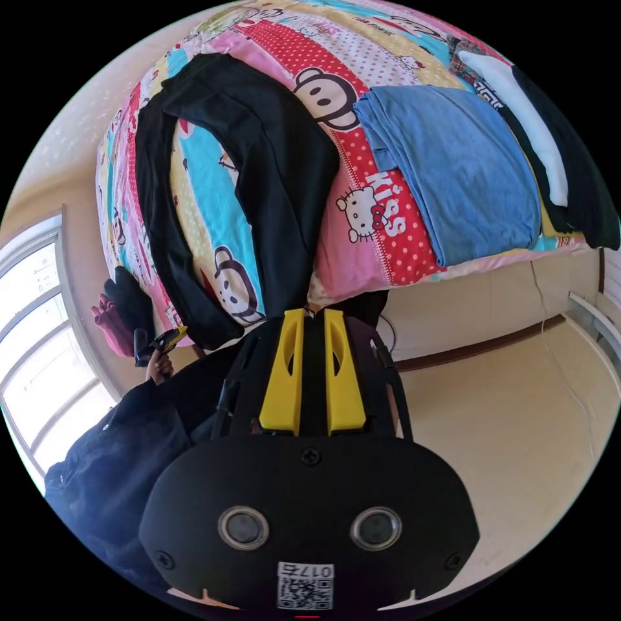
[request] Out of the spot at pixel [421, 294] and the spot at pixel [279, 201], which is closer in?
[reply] spot at pixel [279, 201]
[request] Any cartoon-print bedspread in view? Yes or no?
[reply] yes
